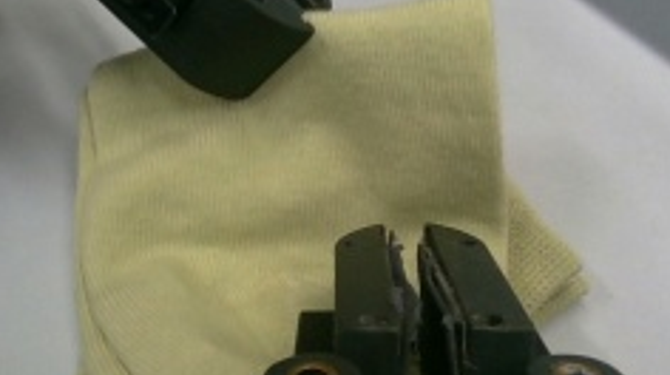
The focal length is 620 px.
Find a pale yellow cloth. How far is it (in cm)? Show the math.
Position in the image: (228, 186)
Endpoints: (81, 288), (497, 146)
Size in pixels = sqrt((497 - 81)^2 + (288 - 146)^2) = 440 px
True size ≈ 7.6 cm
Distance = focal length * true size / size in pixels = 620 * 7.6 / 440 = 10.7 cm
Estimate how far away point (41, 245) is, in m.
0.143
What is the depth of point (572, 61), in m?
0.167
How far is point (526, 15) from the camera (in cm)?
17.7
